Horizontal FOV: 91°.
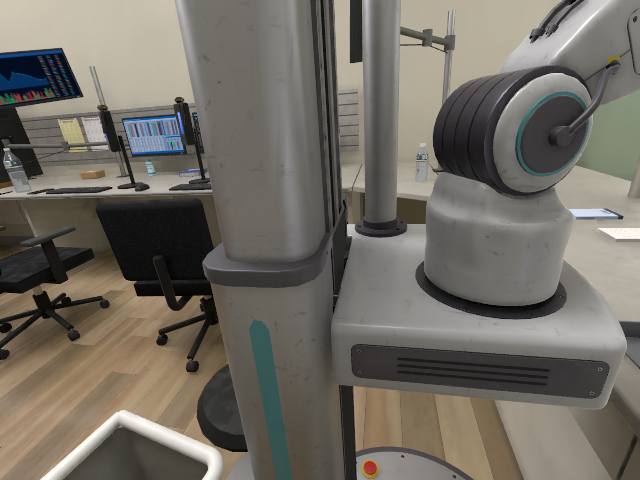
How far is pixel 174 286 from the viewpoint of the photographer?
146.3 cm

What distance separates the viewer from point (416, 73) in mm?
2236

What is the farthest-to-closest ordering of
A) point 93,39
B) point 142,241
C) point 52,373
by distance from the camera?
point 93,39
point 52,373
point 142,241

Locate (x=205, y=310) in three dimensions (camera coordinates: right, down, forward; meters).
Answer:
(-0.626, 0.386, 1.727)

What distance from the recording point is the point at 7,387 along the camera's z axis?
1540 millimetres

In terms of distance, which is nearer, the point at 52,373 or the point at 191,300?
the point at 52,373

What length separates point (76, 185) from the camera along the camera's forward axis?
8.216 ft

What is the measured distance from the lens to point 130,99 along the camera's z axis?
2.697 metres

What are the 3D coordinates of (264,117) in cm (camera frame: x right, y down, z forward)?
(-4.0, -8.7, 22.5)

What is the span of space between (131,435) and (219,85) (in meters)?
0.711

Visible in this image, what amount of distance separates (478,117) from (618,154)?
2.023m

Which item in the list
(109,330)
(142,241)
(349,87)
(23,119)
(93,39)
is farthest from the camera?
(23,119)

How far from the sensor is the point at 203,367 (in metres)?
1.574

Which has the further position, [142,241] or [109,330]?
[109,330]

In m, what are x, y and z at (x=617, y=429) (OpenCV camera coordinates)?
(0.445, 0.283, 0.472)

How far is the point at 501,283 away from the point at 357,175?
1.893 m

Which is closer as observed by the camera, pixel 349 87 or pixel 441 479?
pixel 441 479

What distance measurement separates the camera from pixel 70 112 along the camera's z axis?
2.847 m

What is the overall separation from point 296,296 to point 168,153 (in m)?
2.674

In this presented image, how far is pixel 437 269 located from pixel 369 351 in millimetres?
113

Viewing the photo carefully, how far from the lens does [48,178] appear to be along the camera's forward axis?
9.912 ft

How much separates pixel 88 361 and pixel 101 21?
100.99 inches

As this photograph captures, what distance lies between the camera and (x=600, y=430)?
1.670 ft
